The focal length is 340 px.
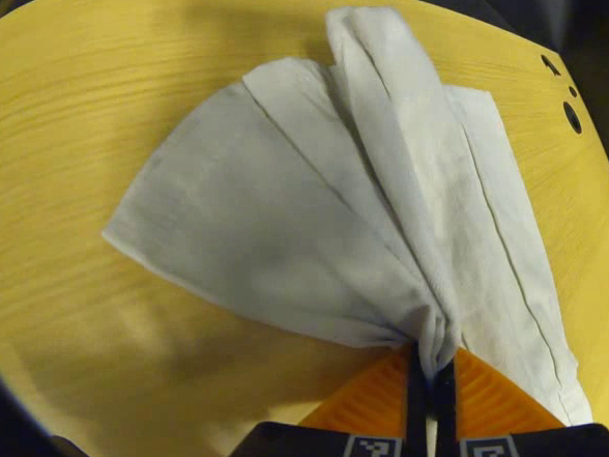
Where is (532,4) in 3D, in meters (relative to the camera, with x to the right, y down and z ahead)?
(0.310, -0.402, 0.308)

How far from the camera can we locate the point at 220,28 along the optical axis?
121 millimetres

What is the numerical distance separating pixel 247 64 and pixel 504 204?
17.0 centimetres

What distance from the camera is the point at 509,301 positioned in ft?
0.52

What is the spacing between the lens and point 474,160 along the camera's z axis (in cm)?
17.0

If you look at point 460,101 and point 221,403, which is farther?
point 460,101

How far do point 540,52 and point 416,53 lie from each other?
1.135 feet

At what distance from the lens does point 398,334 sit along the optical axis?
0.13 m

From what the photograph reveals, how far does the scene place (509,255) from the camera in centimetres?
16.5

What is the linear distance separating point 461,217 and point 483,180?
3.9 cm

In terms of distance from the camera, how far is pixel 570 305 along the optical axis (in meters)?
0.20

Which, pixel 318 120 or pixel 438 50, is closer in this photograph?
pixel 318 120

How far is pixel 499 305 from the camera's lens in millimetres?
153

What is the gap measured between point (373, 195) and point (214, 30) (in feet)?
0.36

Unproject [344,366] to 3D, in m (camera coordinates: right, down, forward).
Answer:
(0.011, 0.062, 0.121)

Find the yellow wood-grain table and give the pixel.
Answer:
[60,166]

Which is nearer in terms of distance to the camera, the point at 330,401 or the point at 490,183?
the point at 330,401

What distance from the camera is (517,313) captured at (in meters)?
0.16
